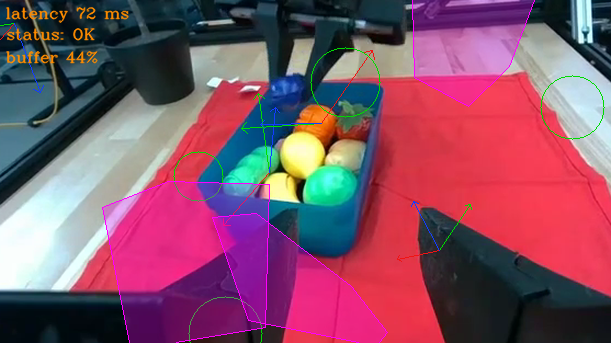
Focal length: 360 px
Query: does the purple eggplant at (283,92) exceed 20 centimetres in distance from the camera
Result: Yes
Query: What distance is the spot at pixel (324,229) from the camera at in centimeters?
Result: About 25.9 centimetres
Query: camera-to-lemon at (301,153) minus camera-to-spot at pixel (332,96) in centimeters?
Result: About -5.9 centimetres
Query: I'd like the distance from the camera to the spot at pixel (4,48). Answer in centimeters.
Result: About 352.5 centimetres
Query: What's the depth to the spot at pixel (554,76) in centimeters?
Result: About 46.5 centimetres
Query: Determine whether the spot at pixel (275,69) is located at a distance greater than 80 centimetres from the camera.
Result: No
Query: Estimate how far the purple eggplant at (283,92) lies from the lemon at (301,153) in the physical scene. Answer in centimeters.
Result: About 5.8 centimetres
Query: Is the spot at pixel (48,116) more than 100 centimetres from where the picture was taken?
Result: Yes
